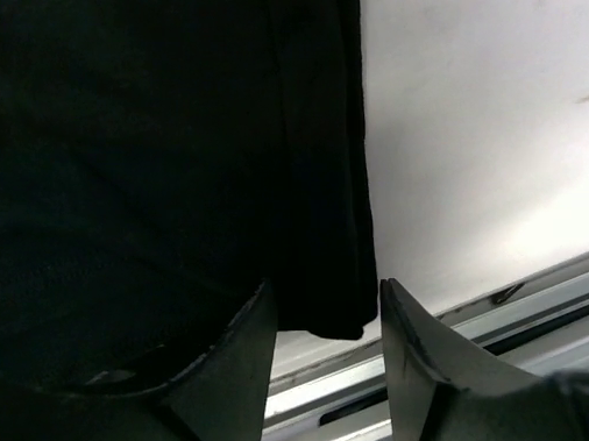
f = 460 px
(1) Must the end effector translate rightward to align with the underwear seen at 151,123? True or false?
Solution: false
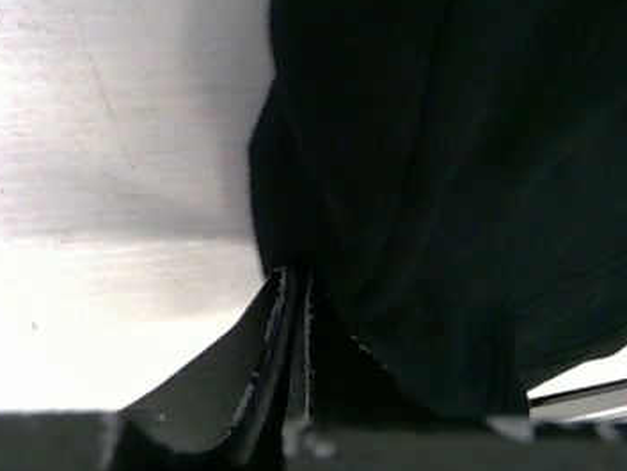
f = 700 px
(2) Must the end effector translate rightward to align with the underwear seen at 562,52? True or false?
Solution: true
